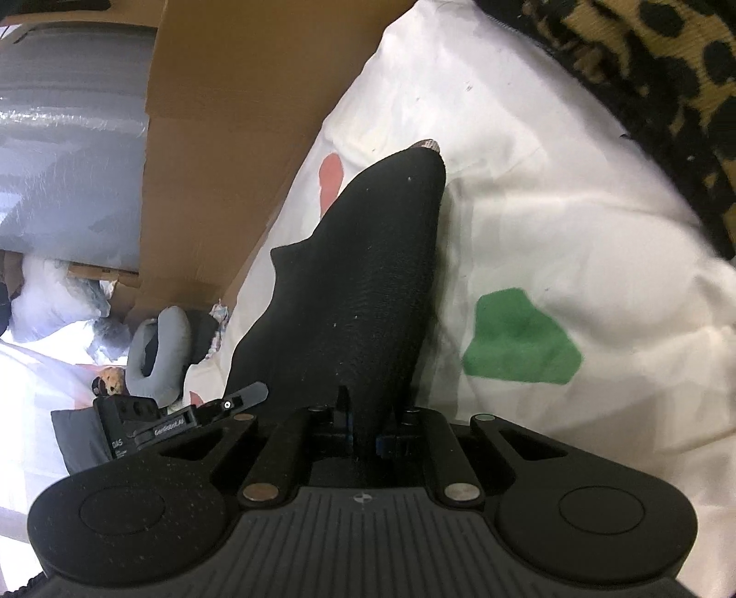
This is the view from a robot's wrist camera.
Query: The grey neck pillow at (157, 350) — depth, in centimetres? Use a full sentence.
Result: In this image, the depth of the grey neck pillow at (157, 350) is roughly 74.7cm.
Query: In terms of distance to the camera, which is greater: point (175, 123) or point (581, 201)? Use a full sentence.
Result: From the camera's viewpoint, the farther of point (175, 123) and point (581, 201) is point (175, 123).
Query: Say how far the grey neck pillow at (157, 350) is from point (175, 123). In centimetres, please. Use a full sentence.
Result: The grey neck pillow at (157, 350) and point (175, 123) are 62.2cm apart.
Query: How far away does point (300, 48) sit from the point where this was shot, in centimetres? Use a full sentence.
Result: The camera is separated from point (300, 48) by 23.8cm.
Query: I'm wondering how far point (444, 299) is from point (553, 454). In centimetres, please. Use a full sentence.
Result: From point (553, 454) to point (444, 299) it is 10.7cm.
Query: Is point (604, 162) less than 4cm out from the lens?
Result: no
Query: For the log: distance between point (300, 48) and point (581, 201), in centimetres? Use a full sentence.
Result: Point (300, 48) and point (581, 201) are 27.4cm apart.
